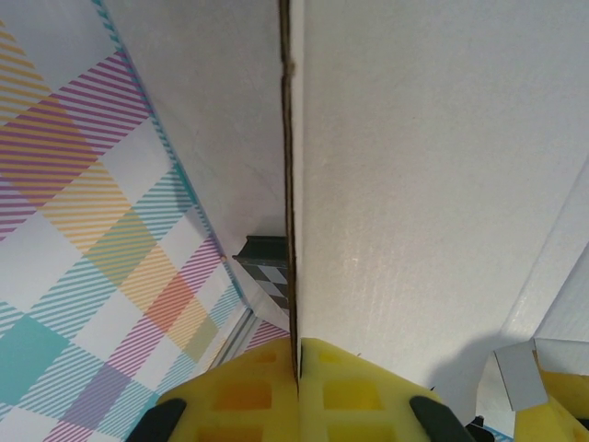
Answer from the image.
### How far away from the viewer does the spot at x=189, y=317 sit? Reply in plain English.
That's 27.8 inches.

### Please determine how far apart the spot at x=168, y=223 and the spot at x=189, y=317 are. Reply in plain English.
Best guess: 9.0 inches.

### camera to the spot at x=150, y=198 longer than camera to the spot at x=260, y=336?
no

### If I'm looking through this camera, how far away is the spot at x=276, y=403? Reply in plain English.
That's 2.6 inches.

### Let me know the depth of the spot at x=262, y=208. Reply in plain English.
19.1 inches.

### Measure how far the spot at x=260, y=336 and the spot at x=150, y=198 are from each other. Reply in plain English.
Approximately 20.7 inches.

